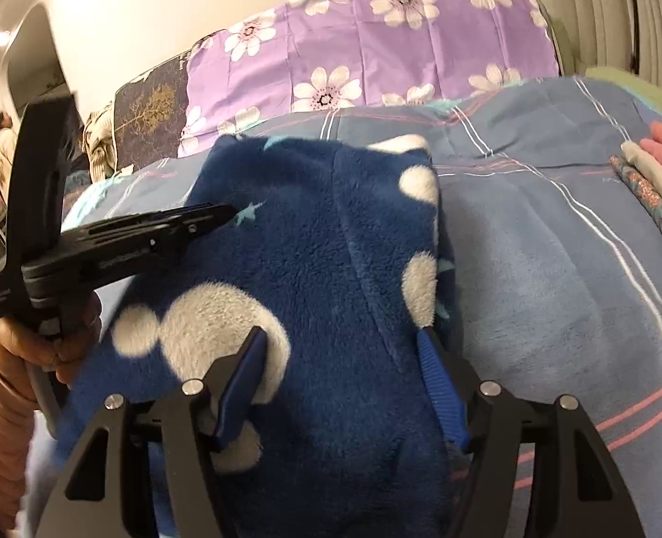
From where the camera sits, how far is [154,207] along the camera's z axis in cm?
56.6

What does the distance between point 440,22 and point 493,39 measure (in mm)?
193

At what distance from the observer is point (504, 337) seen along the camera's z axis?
0.140 m

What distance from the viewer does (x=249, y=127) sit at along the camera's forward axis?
81.7cm

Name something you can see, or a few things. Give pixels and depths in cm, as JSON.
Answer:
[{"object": "blue striped cover", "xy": [551, 265], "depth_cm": 15.3}, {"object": "purple floral pillow", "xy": [363, 46], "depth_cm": 74.0}, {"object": "fleece", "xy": [340, 252], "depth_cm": 13.9}]

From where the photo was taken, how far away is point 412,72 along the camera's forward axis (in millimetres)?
736

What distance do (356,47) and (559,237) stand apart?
0.927m

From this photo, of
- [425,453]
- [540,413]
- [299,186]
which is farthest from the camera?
[299,186]

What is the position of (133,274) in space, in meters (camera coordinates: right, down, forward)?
(-0.097, 0.004, 0.117)

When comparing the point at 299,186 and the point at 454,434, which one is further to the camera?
the point at 299,186

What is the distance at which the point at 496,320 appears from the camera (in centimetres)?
14.9

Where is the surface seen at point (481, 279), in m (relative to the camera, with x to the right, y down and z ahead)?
(0.099, 0.008, 0.171)

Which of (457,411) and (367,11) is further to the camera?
(367,11)

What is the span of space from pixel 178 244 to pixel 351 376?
0.382 feet

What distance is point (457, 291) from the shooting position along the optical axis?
0.173 metres

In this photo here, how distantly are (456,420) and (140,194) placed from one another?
0.852 meters

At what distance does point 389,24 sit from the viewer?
0.691 meters

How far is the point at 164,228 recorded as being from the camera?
0.131m
